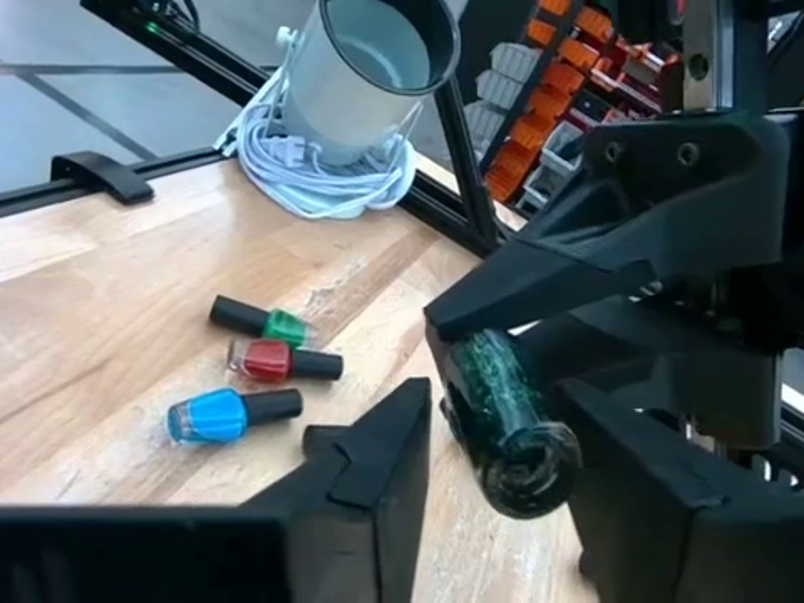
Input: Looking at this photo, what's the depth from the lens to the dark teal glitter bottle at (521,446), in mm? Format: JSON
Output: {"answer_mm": 85}
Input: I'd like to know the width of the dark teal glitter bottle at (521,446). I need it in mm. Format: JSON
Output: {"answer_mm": 15}
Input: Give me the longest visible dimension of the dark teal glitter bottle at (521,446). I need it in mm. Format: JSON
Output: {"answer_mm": 35}
